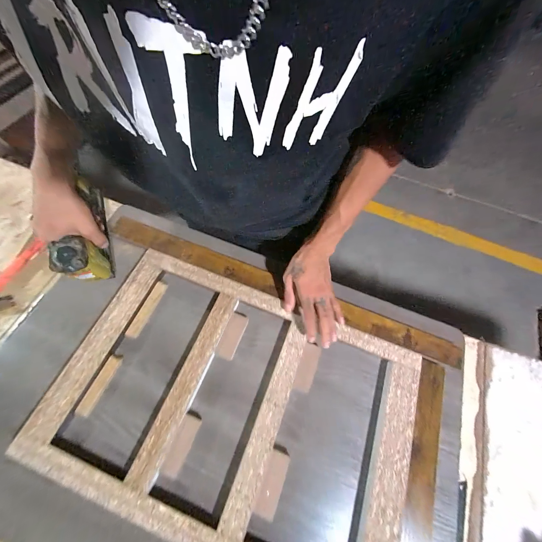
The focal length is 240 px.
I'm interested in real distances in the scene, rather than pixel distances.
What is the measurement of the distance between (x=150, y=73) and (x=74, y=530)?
0.582 m

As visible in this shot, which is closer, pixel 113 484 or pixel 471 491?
pixel 113 484

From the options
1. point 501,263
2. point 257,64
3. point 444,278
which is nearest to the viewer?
point 257,64

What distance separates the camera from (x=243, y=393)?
1.373 feet

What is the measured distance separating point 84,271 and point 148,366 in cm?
19.3

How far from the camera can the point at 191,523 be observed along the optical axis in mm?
331

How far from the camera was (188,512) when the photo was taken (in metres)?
0.346

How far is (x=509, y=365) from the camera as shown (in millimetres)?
461

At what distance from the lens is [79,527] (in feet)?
1.149

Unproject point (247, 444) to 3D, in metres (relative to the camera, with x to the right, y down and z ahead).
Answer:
(-0.037, 0.273, 0.382)

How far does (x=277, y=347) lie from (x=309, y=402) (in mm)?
104

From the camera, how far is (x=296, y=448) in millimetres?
384

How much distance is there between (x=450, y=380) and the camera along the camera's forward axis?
42.8cm

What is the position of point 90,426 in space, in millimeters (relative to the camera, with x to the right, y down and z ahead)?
(-285, 246, 385)

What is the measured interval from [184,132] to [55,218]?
24.5cm

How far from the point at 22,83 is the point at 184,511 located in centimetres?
189.3

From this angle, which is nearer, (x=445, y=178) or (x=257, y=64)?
(x=257, y=64)

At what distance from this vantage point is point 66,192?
330 mm

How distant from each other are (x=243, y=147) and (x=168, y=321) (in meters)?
0.349

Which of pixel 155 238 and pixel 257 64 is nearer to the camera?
pixel 257 64

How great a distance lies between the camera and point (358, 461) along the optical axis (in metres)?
0.383

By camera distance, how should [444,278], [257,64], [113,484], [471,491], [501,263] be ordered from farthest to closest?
[501,263]
[444,278]
[471,491]
[113,484]
[257,64]

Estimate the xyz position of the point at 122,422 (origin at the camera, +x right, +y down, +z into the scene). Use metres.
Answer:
(-0.240, 0.245, 0.394)
